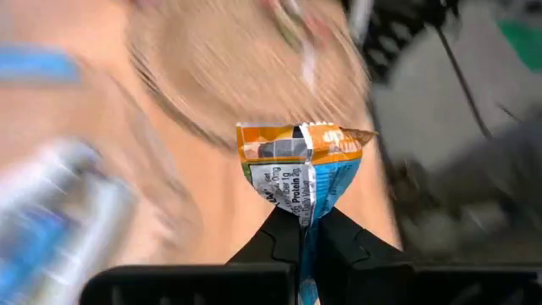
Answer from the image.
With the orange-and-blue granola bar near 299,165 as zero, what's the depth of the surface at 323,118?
~331 mm

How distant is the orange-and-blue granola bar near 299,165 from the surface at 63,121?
~332 mm

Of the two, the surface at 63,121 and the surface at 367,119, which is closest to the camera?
The surface at 63,121

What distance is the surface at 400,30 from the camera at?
~645 mm

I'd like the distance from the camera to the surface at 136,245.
~272 mm

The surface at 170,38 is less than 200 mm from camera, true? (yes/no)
No

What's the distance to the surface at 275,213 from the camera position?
~86 mm

